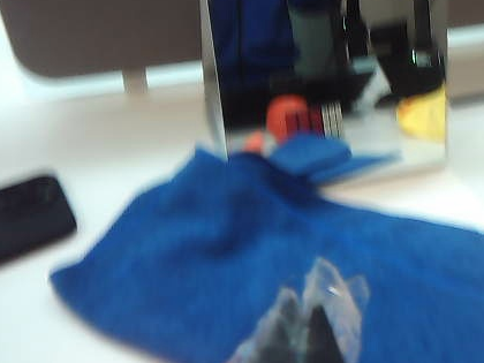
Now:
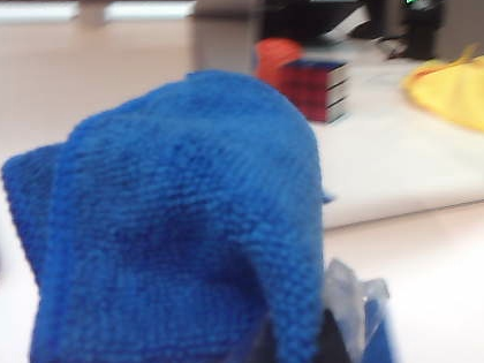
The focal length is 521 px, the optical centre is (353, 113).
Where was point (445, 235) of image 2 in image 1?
[389, 191]
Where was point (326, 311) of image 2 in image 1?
on the gripper
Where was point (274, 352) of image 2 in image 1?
on the gripper
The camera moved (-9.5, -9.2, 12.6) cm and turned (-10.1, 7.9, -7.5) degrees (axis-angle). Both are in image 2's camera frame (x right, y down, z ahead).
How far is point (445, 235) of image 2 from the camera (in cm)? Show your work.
Match in image 1: (389, 191)
Lens distortion: small
Without the rotation = (389, 191) rotated by (10.1, -7.9, 7.5) degrees = (313, 98)
Disparity in y = 98 - 235 = -137 px
Pixels from centre = 98 - 113 = -15 px
Depth = (focal length · move down - pixels from centre · move ahead) / disparity = (521 · (-9.2) - (-15) · 12.6) / (-137) = (-4793.2 - (-189)) / (-137) = -4604.2 / (-137) = 33.6 cm
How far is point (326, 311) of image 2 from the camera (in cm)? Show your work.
Match in image 1: it moves with the camera, so can't triangulate
Estimated depth ≈ 9.1 cm
